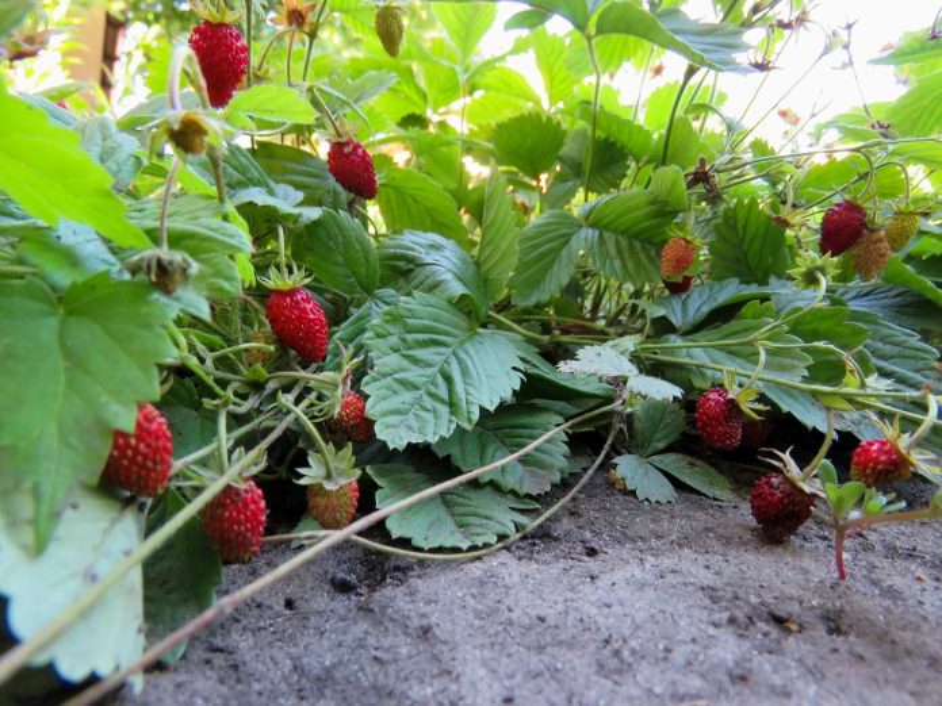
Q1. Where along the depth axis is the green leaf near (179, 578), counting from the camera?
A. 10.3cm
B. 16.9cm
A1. B

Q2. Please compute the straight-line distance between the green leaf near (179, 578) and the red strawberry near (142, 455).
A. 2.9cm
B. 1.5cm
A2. A

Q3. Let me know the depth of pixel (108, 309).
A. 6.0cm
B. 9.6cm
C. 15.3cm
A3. C

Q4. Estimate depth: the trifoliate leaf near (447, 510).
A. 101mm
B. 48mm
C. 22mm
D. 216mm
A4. D

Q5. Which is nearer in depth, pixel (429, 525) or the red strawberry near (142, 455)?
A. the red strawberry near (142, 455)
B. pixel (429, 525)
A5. A

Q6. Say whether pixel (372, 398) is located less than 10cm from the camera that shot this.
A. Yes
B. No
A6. B

